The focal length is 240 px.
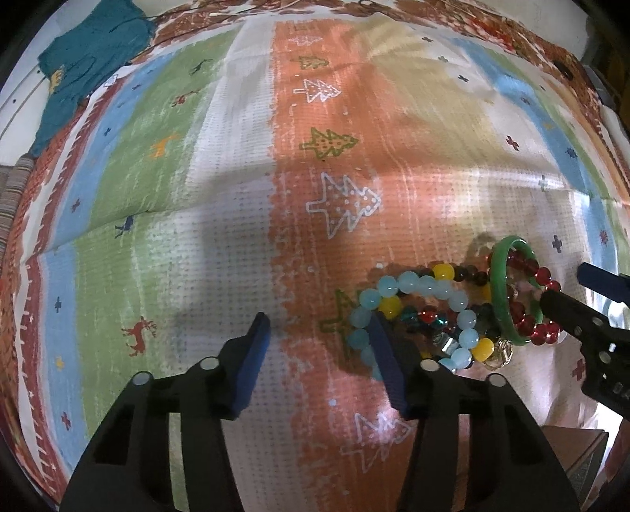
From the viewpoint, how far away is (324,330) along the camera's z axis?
122mm

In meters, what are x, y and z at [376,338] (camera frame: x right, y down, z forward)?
(0.025, 0.035, 0.102)

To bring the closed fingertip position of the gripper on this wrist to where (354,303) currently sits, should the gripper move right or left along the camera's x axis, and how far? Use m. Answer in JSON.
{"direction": "right", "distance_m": 0.019}

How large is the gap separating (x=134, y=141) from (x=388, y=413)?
1.015ft

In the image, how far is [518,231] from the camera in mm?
138

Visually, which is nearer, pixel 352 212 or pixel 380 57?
pixel 352 212

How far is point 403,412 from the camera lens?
0.063 meters

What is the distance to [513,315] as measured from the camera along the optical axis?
0.338 ft

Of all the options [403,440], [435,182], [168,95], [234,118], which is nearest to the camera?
[403,440]

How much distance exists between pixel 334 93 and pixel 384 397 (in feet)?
0.767

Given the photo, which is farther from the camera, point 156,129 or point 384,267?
point 156,129

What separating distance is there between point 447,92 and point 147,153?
30.2 centimetres

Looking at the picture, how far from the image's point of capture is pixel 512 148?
6.34 inches

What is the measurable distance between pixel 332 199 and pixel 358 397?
109 millimetres

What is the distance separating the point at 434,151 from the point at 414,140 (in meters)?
0.017

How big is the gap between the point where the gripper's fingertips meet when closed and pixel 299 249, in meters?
0.042

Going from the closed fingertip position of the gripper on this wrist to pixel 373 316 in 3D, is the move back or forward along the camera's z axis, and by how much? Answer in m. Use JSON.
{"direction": "back", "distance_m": 0.021}

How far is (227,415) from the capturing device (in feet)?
0.201

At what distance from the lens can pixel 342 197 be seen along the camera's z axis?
134 millimetres

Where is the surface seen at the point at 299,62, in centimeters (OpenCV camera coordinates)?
(-2.1, -21.3, 19.8)

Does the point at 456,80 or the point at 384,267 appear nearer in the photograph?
the point at 384,267

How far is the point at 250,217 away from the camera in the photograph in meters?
0.131

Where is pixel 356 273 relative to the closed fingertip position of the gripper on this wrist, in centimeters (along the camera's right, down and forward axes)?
(2.1, -2.7, 0.1)

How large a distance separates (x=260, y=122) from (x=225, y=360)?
0.173m

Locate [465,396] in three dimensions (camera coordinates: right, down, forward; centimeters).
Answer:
(5.0, 4.6, 6.1)

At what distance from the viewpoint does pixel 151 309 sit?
0.394 ft

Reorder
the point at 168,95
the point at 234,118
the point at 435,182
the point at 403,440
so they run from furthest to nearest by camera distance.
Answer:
1. the point at 168,95
2. the point at 234,118
3. the point at 435,182
4. the point at 403,440
